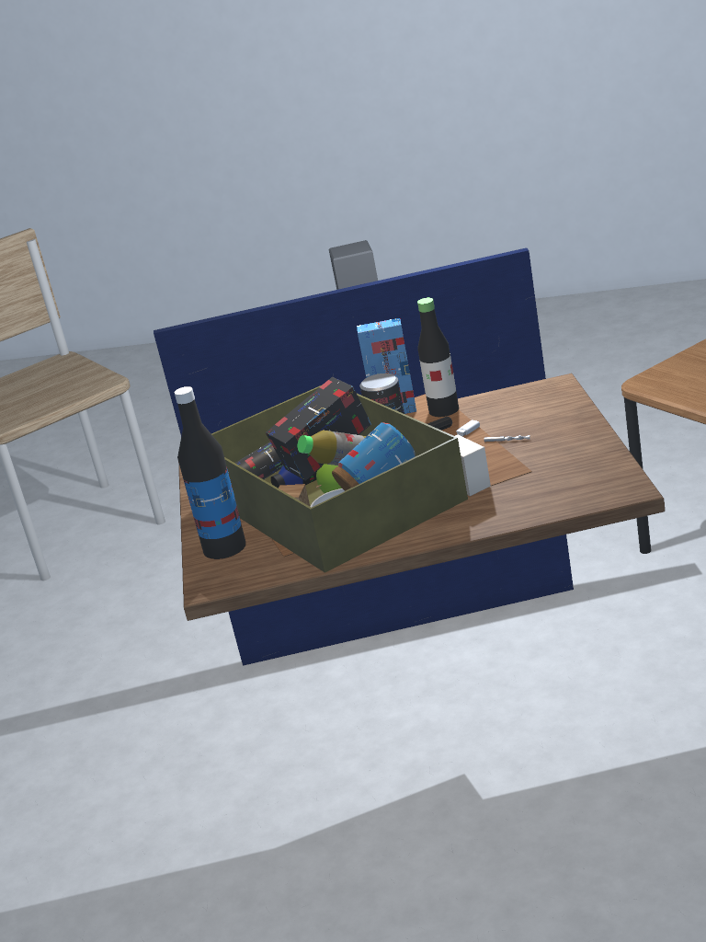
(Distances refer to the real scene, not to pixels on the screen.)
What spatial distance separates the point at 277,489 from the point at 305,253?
9.916 ft

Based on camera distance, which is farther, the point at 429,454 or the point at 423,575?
the point at 423,575

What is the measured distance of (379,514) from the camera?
2271mm

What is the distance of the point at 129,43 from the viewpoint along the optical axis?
4.896 meters

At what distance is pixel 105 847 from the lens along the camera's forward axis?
9.300 ft

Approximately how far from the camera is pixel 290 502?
2.244 m

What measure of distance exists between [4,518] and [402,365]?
6.673ft

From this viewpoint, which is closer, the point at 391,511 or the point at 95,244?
the point at 391,511

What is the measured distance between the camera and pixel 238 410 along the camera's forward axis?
3.040 meters

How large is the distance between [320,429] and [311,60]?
2785mm

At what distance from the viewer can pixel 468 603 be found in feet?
10.945

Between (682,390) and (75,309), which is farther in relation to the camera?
(75,309)

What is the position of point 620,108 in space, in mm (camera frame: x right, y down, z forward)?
(919, -1248, 4736)

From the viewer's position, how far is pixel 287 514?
7.469ft

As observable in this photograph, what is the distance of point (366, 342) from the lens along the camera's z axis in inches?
104.52

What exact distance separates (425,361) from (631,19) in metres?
2.476

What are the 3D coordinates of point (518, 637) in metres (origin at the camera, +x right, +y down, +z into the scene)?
(0.389, 0.389, 3.224)
